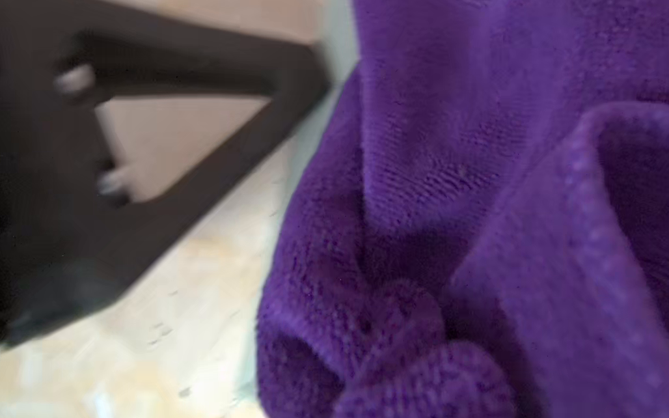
distance the point at 345,165 and the point at 207,49
1: 1.0 cm
2: 2.2 cm
3: 4.8 cm
4: 10.2 cm
=> 3
distance the point at 337,211 and the point at 504,174
1: 2.1 cm
2: 3.9 cm
=> 2
distance the point at 629,59 and the point at 200,180
1: 6.4 cm
2: 10.1 cm
=> 2
